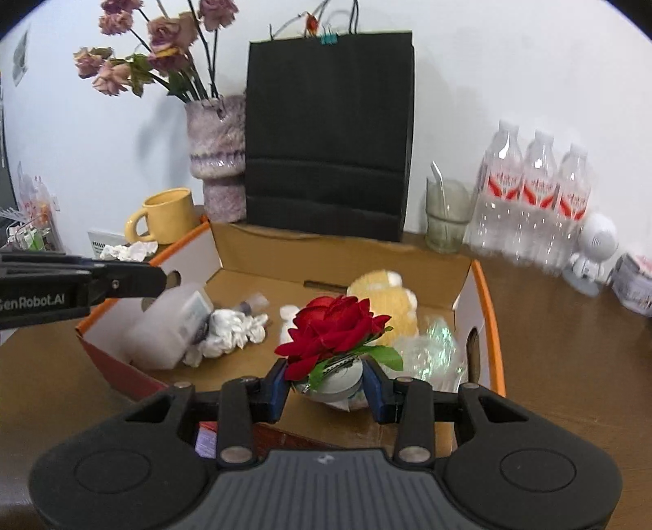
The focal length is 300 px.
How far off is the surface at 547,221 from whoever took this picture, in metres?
0.380 metres.

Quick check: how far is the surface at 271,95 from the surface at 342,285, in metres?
0.304 metres.

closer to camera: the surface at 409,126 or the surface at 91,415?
The surface at 91,415.

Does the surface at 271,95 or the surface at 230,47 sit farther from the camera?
The surface at 230,47.

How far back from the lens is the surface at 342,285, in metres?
0.363 metres.

